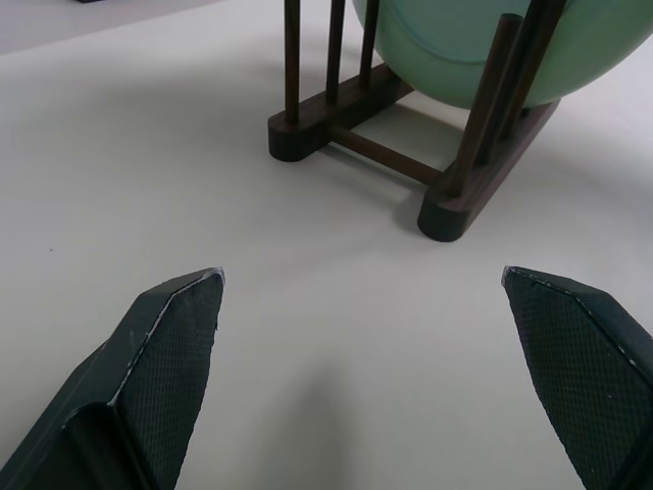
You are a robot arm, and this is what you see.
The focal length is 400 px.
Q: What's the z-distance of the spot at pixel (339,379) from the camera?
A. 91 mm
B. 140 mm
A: B.
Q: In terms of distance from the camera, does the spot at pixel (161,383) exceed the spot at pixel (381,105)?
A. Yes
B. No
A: B.
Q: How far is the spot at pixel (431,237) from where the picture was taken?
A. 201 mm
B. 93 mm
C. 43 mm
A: A.
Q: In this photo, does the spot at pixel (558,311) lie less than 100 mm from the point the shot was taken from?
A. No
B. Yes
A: B.
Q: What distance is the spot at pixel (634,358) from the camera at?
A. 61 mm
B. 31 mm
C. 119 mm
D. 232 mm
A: A.
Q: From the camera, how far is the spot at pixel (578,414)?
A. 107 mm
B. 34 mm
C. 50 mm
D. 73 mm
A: D.
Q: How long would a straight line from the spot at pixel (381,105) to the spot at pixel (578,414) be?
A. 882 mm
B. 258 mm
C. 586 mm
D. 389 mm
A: B.
